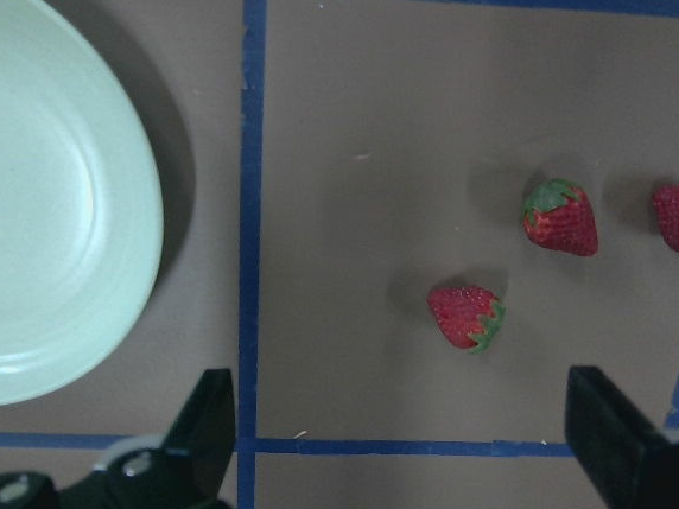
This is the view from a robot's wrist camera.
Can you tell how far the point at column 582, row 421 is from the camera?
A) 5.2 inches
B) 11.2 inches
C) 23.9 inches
A
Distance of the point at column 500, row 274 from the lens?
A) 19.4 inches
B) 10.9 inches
B
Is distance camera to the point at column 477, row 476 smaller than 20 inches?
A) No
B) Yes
B
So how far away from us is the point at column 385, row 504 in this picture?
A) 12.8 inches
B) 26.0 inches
A
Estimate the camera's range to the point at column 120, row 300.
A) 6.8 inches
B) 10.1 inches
B
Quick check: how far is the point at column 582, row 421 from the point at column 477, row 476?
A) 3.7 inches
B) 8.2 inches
B
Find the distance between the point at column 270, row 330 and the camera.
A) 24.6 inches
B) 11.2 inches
B
